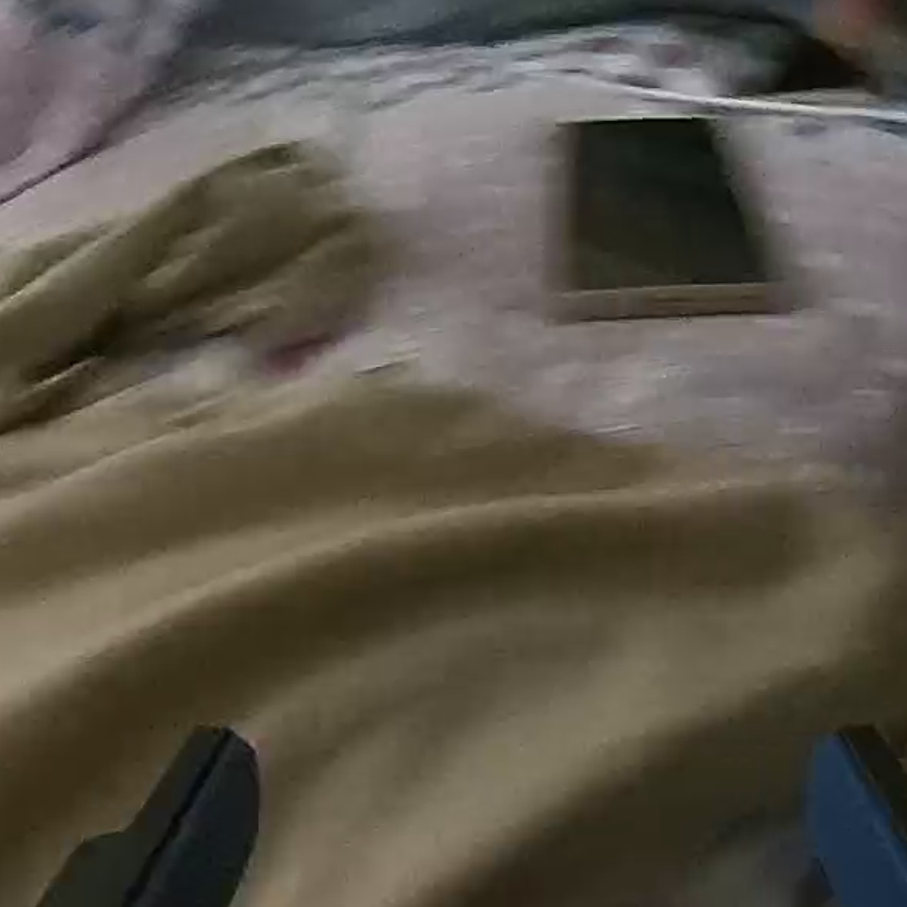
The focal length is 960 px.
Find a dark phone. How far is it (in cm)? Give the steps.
Location: (658, 209)
Opposite edges: (563, 221), (747, 214)
Size in pixels = sqrt((747 - 563)^2 + (221 - 214)^2) = 184 px
Actual size: about 7.9 cm
Distance = focal length * actual size / size in pixels = 960 * 7.9 / 184 = 41.2 cm
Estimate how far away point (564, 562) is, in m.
0.23
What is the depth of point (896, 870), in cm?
8.5
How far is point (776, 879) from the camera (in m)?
0.19
